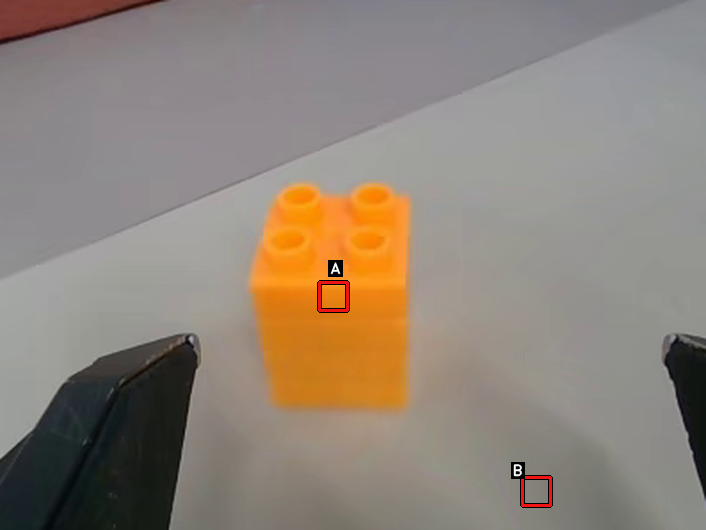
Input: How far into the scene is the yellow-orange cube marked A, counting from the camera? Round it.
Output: ~5 in
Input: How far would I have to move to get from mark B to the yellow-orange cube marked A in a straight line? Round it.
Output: ~2 in
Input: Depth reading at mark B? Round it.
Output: ~5 in
